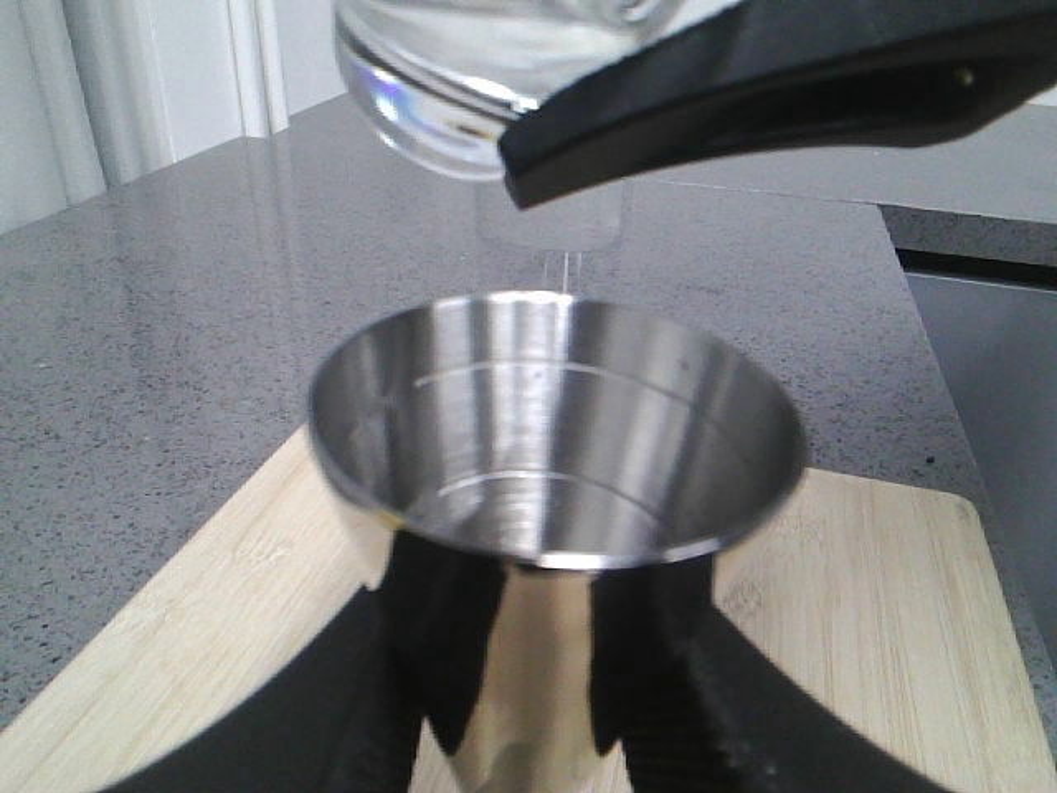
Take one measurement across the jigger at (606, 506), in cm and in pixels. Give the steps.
Actual size ≈ 4.1 cm
Edges: (377, 592), (803, 434)
Size in the image = √((803 − 377)² + (592 − 434)²) = 454 px
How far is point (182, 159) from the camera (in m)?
0.771
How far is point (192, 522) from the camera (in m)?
0.325
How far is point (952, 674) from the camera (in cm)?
25.2
